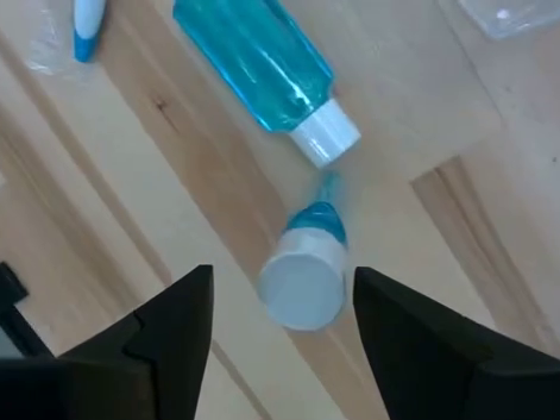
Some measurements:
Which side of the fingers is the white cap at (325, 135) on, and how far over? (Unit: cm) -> 2.0 to the right
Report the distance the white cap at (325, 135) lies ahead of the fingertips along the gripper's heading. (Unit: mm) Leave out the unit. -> 59
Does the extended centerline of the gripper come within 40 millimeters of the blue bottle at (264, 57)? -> nope
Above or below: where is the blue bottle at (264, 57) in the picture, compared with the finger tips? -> above
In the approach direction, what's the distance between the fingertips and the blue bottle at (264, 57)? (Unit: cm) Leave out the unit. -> 6.7
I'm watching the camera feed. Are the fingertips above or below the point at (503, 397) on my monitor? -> above
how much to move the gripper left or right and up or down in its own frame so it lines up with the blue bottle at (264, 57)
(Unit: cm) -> 0.4 to the left / 6.0 up
